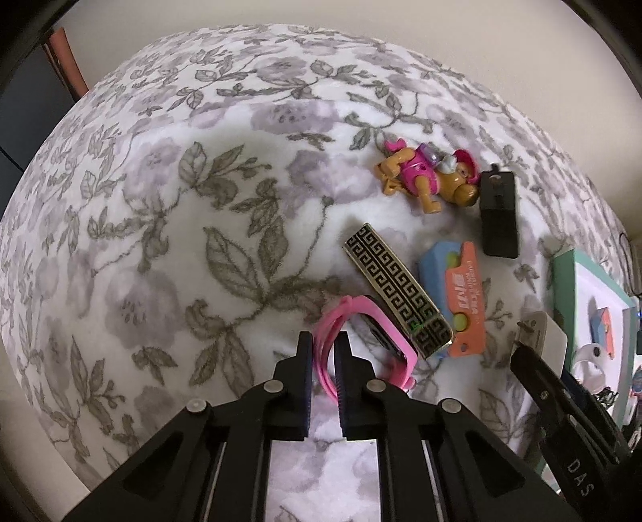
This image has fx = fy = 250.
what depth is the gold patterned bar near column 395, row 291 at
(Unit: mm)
Around 125 mm
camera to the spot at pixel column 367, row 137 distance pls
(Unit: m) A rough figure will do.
Around 0.17 m
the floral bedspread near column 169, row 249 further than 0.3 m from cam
No
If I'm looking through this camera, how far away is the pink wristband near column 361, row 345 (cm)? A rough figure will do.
Around 13 cm
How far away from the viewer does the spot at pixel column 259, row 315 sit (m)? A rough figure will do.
Around 0.13 m
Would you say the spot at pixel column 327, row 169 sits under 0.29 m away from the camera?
Yes
